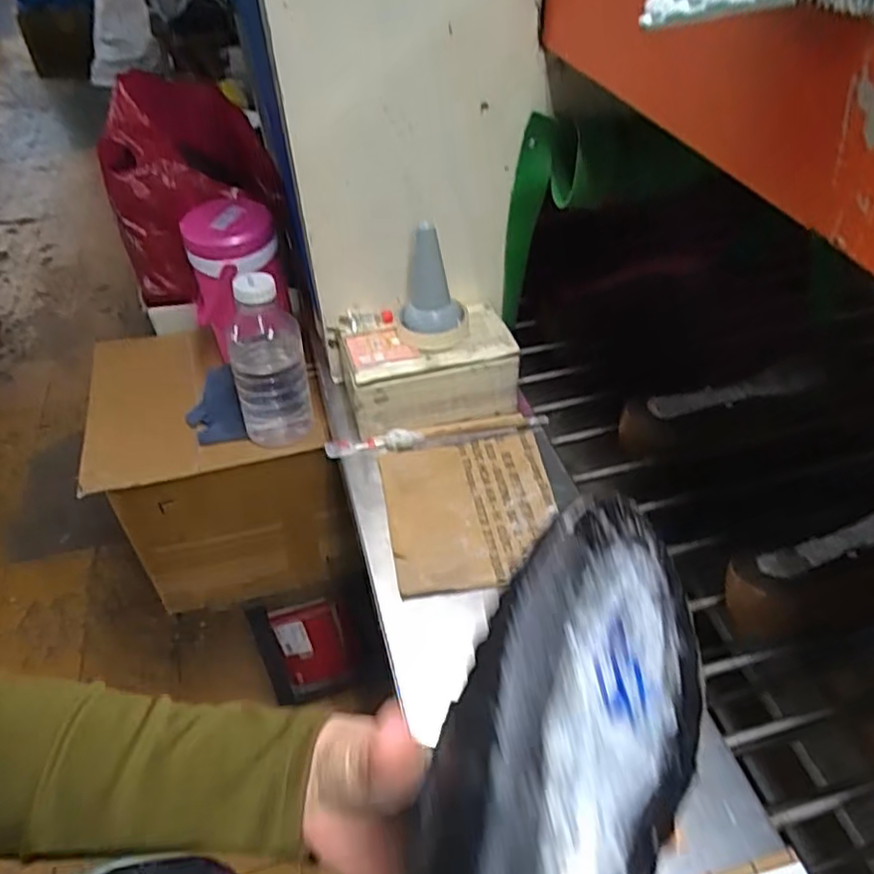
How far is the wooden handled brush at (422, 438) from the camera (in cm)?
78.6
